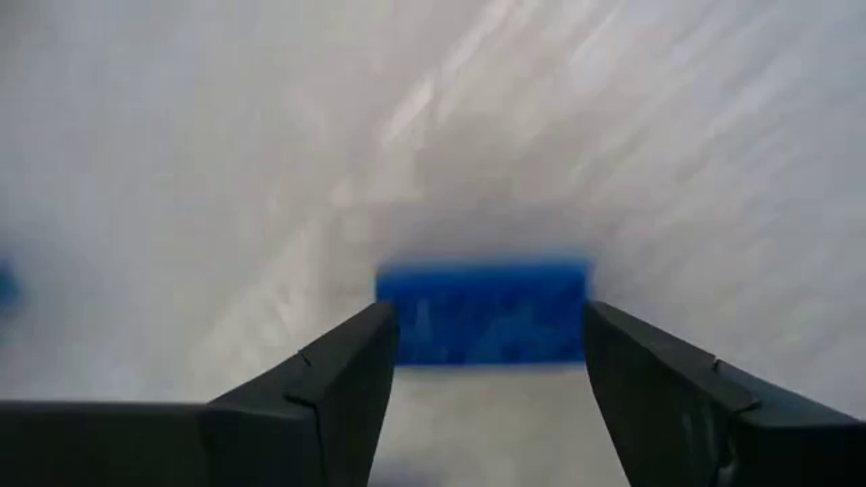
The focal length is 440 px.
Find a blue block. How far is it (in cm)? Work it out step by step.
Location: (491, 313)
Edges: (483, 264), (485, 363)
Size in pixels = √((485 - 483)² + (363 - 264)²) = 99 px
Physical size ≈ 3.2 cm
Depth = focal length · physical size / size in pixels = 440 · 3.2 / 99 = 14.2 cm
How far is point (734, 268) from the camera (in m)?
0.144
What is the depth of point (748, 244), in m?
0.142
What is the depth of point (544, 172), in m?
0.140
